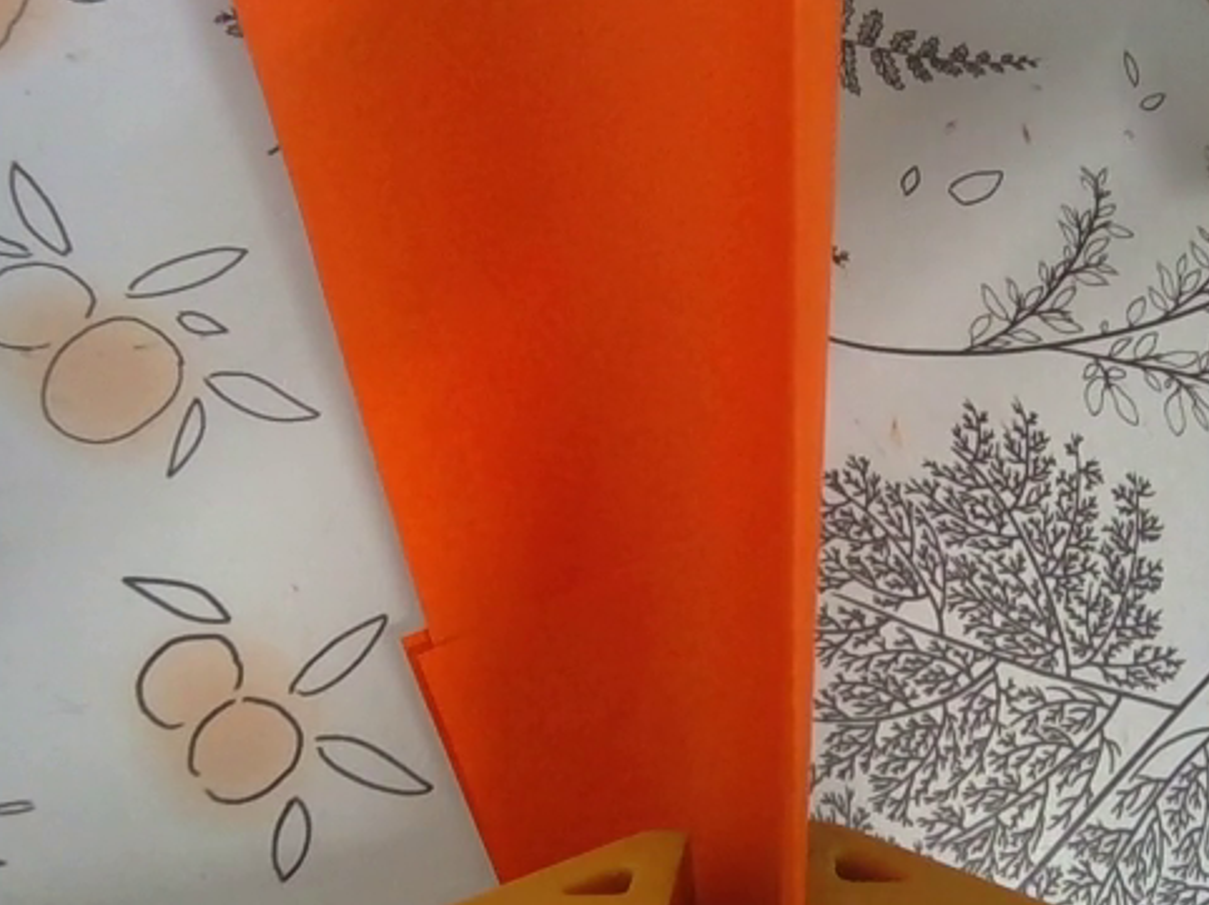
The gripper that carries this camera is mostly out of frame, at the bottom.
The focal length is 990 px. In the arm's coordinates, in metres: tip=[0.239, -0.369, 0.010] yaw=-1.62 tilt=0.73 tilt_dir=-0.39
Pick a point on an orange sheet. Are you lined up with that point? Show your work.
Orange sheet: at (555, 116)
Where the gripper would land, going straight down: (734, 874)
Gap right in the image ≈ -0.019 m
Gap up in the image ≈ 0.078 m
Image right, in the arm's axes = (cos(yaw), sin(yaw)) = (cos(-1.62), sin(-1.62)) = (-0.049, -0.999)
Image up, in the arm's axes = (-sin(yaw), cos(yaw)) = (0.999, -0.049)
Move = gap right * image right + gap up * image up = -0.019 * (-0.049, -0.999) + 0.078 * (0.999, -0.049) = (0.079, 0.015) m
New position = tip + move = (0.239, -0.369) + (0.079, 0.015) = (0.318, -0.354) m
Length of the move = sqrt(0.079^2 + 0.015^2) = 0.080 m
Lined up (within 0.02 m)? 0.080 >= 0.02, so no
